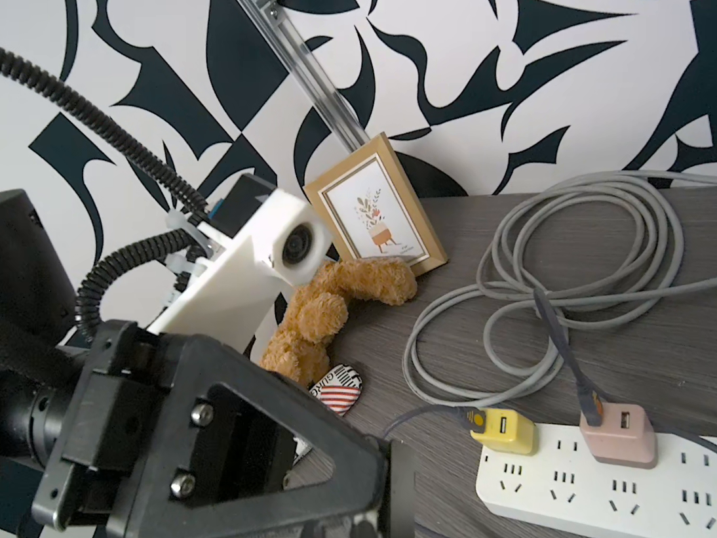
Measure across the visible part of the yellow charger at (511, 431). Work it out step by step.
Real size ≈ 5.3 cm
Edges: (470, 428), (534, 433)
Size in the image = √((534 - 470)² + (433 - 428)²) = 64 px
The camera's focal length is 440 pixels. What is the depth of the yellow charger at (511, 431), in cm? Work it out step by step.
Distance = focal length · real size / size in the image = 440 · 5.3 / 64 = 36.4 cm
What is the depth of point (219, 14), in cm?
63.4
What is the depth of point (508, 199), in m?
0.635
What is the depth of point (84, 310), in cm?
18.5
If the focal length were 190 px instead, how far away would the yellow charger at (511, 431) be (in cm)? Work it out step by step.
Distance = focal length · real size / size in the image = 190 · 5.3 / 64 = 15.7 cm
